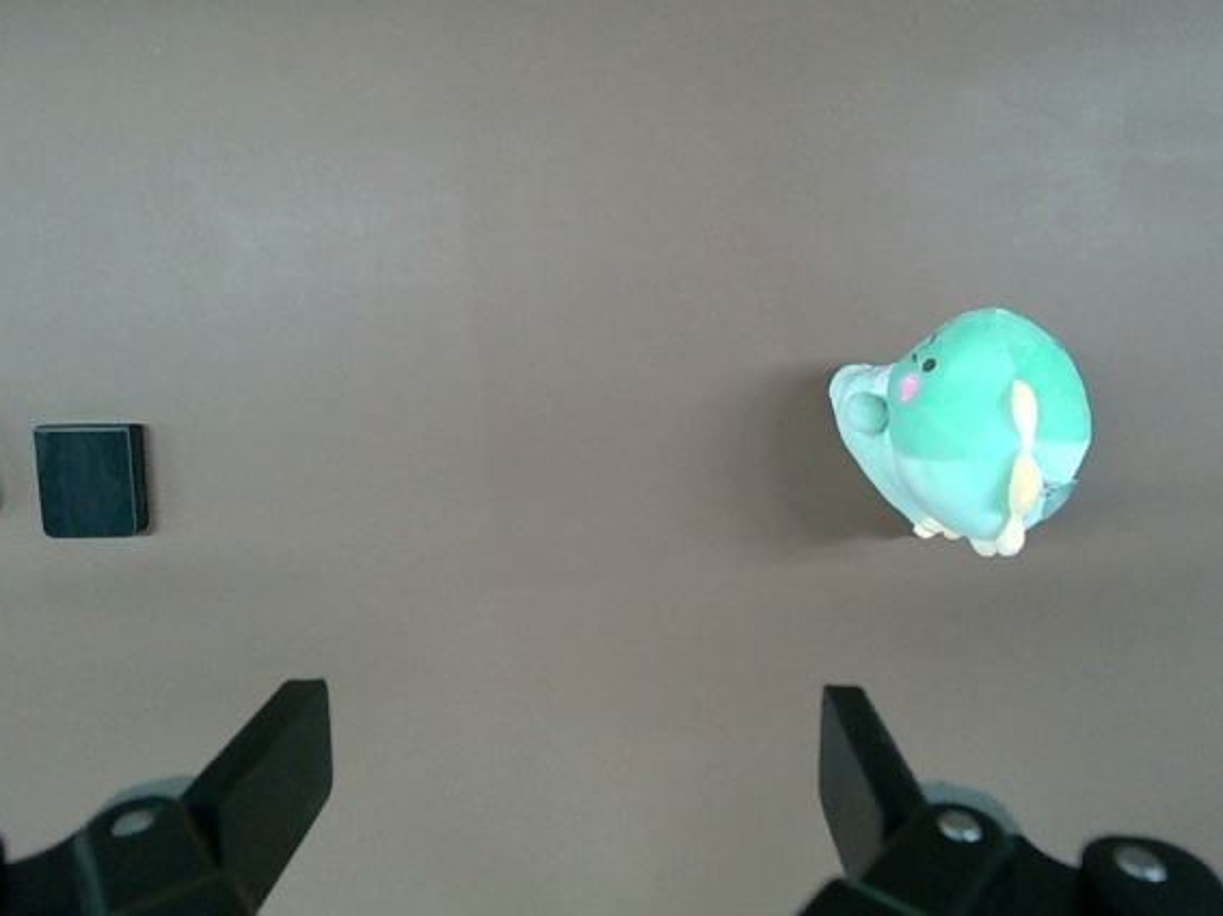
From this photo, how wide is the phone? Roughly 8 cm.
